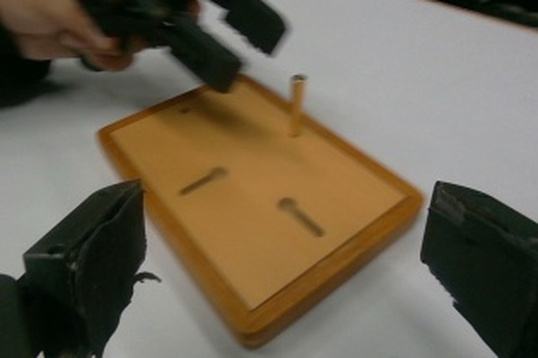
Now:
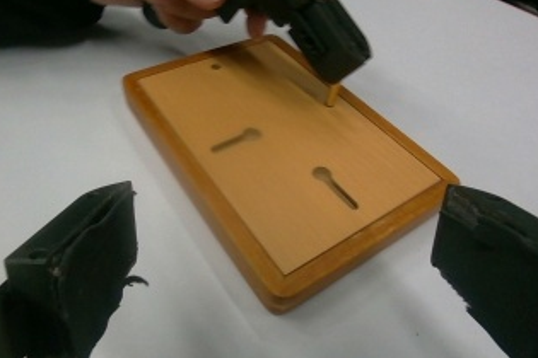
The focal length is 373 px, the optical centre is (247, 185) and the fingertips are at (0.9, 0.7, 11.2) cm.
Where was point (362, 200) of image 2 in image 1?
[328, 226]
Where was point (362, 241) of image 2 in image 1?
[328, 268]
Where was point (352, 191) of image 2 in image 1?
[318, 219]
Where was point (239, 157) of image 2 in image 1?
[207, 197]
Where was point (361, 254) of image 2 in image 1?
[327, 282]
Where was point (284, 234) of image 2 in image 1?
[250, 269]
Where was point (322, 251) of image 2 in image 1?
[288, 282]
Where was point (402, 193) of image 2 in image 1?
[367, 215]
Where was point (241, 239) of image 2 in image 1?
[209, 278]
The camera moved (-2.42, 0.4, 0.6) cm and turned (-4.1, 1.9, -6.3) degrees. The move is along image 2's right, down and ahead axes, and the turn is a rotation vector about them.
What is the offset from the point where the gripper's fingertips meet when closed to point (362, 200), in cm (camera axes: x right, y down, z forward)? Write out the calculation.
In image 1: (328, 226)
Lens distortion: small
With the camera's turn undone = (328, 226) rotated by (4.1, -1.9, 6.3) degrees = (311, 207)
Parallax in x = 311 - 362 = -51 px
Pixels from centre = 311 - 247 = 64 px
Depth = (focal length · move right - pixels from centre · move ahead) / parallax = (373 · (-2.42) - 64 · 0.6) / (-51) = (-902.66 - 38.4) / (-51) = -941.06 / (-51) = 18.5 cm
Right of the camera = (x - centre x) · depth / focal length = (362 - 247) · 18.5 / 373 = 5.7 cm
Down from the camera = (y - centre y) · depth / focal length = (200 - 185) · 18.5 / 373 = 0.7 cm
From the fingertips = (right, down, depth) - fingertips = (5.7, 0.7, 18.5) - (0.9, 0.7, 11.2) = (4.8, 0.0, 7.3) cm
If I closed now, would that point be between the fingertips? no
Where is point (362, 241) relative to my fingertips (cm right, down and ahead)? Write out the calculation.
In image 1: (328, 268)
Lens distortion: small
With the camera's turn undone = (328, 268) rotated by (4.1, -1.9, 6.3) degrees = (306, 248)
Parallax in x = 306 - 362 = -56 px
Pixels from centre = 306 - 247 = 59 px
Depth = (focal length · move right - pixels from centre · move ahead) / parallax = (373 · (-2.42) - 59 · 0.6) / (-56) = (-902.66 - 35.4) / (-56) = -938.06 / (-56) = 16.8 cm
Right of the camera = (x - centre x) · depth / focal length = (362 - 247) · 16.8 / 373 = 5.2 cm
Down from the camera = (y - centre y) · depth / focal length = (241 - 185) · 16.8 / 373 = 2.5 cm
From the fingertips = (right, down, depth) - fingertips = (5.2, 2.5, 16.8) - (0.9, 0.7, 11.2) = (4.3, 1.8, 5.6) cm
If I closed now, would that point be between the fingertips? no
